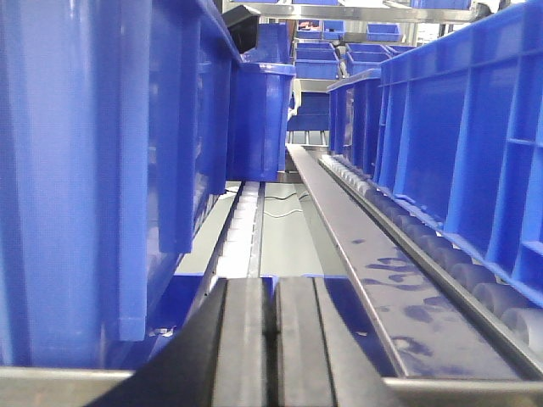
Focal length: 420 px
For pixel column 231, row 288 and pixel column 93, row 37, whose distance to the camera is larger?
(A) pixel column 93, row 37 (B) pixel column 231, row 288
(A) pixel column 93, row 37
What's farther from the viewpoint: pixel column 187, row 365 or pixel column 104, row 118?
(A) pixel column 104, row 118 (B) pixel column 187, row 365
(A) pixel column 104, row 118
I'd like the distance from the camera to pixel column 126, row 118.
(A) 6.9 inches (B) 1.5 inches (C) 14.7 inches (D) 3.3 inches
(A) 6.9 inches
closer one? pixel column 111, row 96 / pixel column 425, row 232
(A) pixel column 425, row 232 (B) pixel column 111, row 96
(B) pixel column 111, row 96
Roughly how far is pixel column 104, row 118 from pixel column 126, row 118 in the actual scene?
0.5 inches
